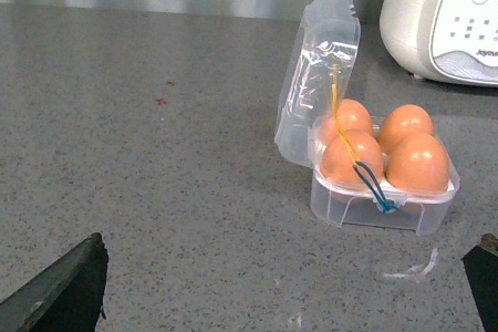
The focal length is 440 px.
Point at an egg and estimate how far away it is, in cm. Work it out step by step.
Pixel: (418, 162)
Opposite edges: (387, 162), (448, 162)
Apparent size = 448 − 387 = 61 px
Real size ≈ 3.9 cm
Depth = focal length × real size / apparent size = 440 × 3.9 / 61 = 28.1 cm
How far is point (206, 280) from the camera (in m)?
0.27
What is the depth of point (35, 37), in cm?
62.1
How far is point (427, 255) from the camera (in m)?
0.30
